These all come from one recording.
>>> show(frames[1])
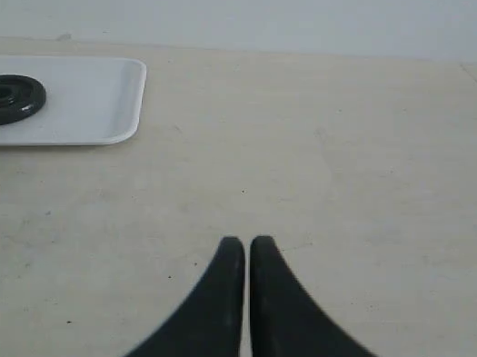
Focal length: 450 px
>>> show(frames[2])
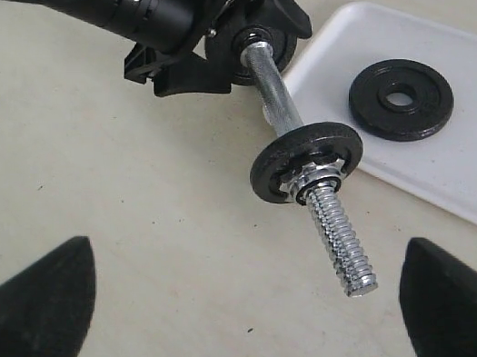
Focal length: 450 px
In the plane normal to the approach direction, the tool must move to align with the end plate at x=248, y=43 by zero centimetres left and two centimetres up.
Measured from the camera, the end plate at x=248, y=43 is forty-two centimetres away.
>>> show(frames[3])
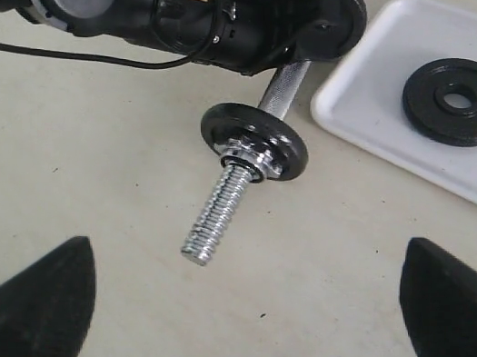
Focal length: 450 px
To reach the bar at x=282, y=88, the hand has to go right.
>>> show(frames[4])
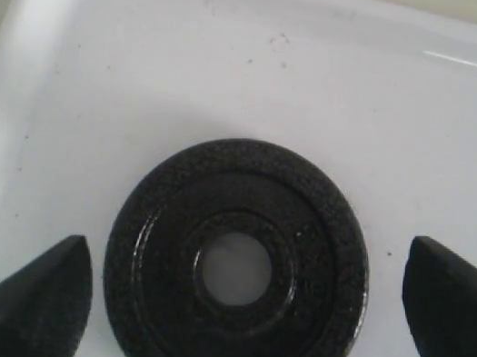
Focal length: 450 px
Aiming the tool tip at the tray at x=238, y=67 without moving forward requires zero centimetres left and four centimetres up.
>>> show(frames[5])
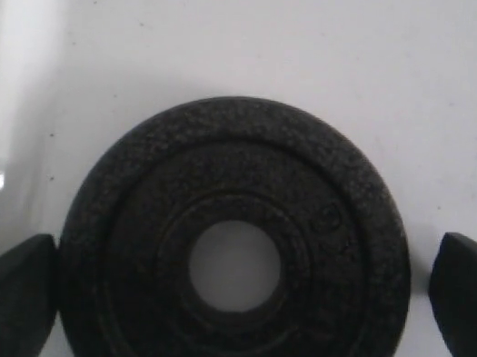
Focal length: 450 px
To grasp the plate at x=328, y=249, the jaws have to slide right.
